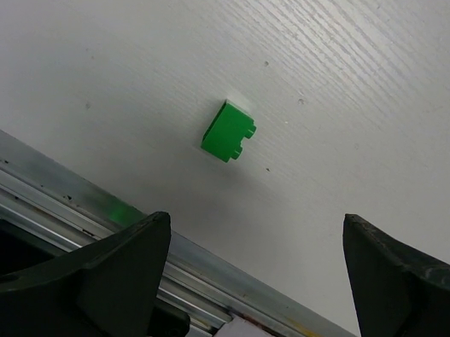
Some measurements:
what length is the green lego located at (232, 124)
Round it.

3 cm

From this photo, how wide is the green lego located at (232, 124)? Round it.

2 cm

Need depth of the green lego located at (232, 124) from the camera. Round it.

20 cm

